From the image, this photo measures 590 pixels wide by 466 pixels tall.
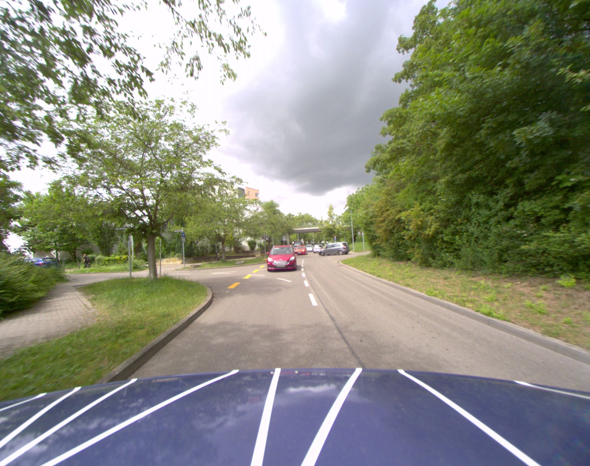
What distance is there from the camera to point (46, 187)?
21.2ft

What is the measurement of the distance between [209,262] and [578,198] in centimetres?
2398

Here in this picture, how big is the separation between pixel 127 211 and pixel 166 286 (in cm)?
286

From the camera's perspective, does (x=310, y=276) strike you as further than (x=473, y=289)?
Yes

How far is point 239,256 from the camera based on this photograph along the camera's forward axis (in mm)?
32944

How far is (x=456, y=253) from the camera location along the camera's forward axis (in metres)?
9.04

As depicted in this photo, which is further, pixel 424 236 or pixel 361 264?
pixel 361 264

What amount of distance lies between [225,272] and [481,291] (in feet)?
44.9

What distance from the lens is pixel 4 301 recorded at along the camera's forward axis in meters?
5.38

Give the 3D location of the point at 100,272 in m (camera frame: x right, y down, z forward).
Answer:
(-16.47, 3.31, 18.85)

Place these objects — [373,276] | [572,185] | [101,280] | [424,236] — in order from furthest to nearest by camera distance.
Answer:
[101,280] > [373,276] > [424,236] > [572,185]

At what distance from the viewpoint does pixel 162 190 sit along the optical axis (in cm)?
666

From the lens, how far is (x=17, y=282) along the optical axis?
19.5 feet

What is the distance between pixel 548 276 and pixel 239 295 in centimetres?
818

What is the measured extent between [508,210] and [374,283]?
454cm

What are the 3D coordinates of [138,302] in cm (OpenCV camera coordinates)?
(-463, 203, 658)

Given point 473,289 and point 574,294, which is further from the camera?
point 473,289

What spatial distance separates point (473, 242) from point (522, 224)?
1900mm

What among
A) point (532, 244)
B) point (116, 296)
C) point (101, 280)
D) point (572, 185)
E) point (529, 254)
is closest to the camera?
point (572, 185)

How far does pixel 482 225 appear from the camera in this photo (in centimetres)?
753

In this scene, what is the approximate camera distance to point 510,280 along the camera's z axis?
6581mm

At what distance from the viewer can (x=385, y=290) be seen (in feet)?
26.9

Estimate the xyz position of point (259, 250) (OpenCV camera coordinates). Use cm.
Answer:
(-557, 271, 3606)
